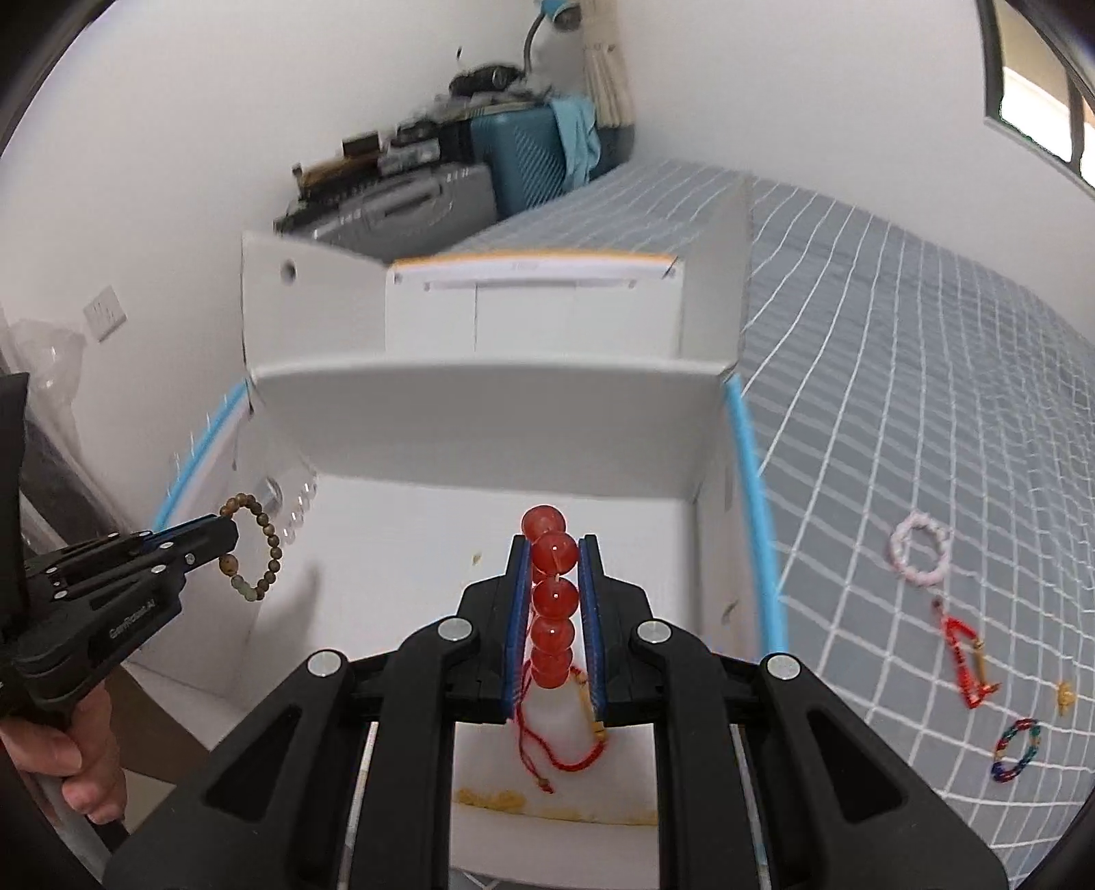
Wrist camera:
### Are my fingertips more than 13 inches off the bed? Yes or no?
no

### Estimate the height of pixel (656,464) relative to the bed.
around 1.7 inches

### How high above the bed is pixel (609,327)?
around 0.8 inches

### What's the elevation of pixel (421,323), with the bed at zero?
around 1.0 inches

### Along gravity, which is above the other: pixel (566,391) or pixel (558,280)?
pixel (566,391)

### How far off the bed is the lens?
around 9.8 inches

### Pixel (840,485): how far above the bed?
around 0.0 inches

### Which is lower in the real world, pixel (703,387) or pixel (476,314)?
pixel (476,314)

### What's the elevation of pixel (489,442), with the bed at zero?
around 2.1 inches

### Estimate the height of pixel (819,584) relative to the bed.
around 0.0 inches

